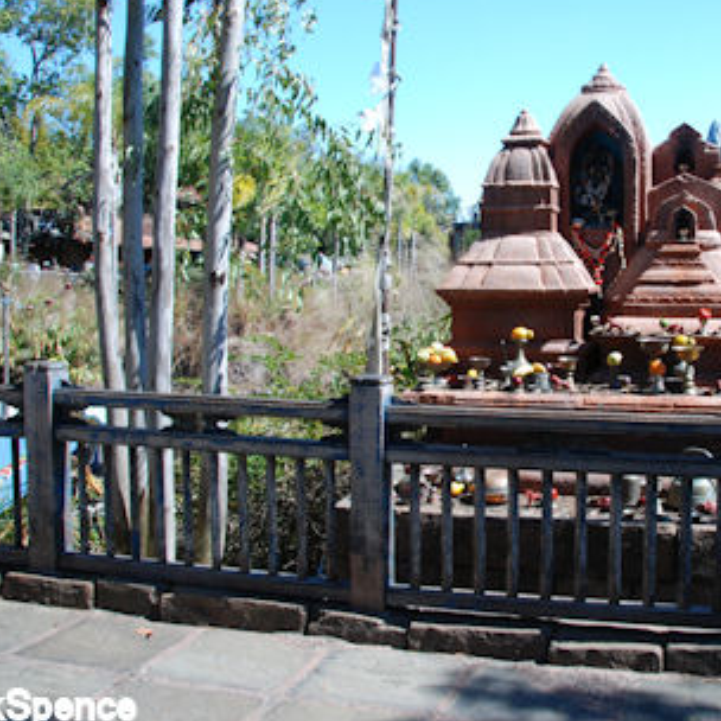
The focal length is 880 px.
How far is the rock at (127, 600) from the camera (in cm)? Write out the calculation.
Opposite edges: (94, 590), (159, 604)
Real span ≈ 28.9 cm
Span in pixels = sqrt((159 - 94)^2 + (604 - 590)^2) = 66 px
Depth = focal length * real span / span in pixels = 880 * 28.9 / 66 = 385.3 cm
